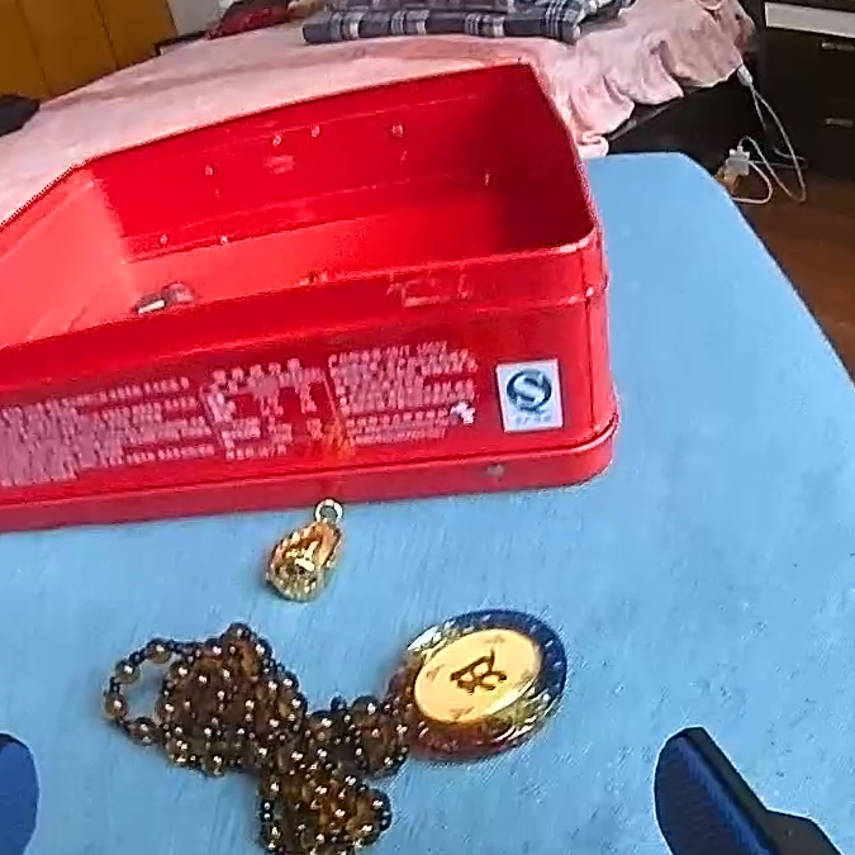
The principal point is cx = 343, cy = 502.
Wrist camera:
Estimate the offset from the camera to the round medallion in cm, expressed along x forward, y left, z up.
(15.7, -2.8, -3.3)
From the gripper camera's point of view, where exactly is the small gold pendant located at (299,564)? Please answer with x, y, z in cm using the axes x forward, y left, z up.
(19.1, 1.1, -1.2)
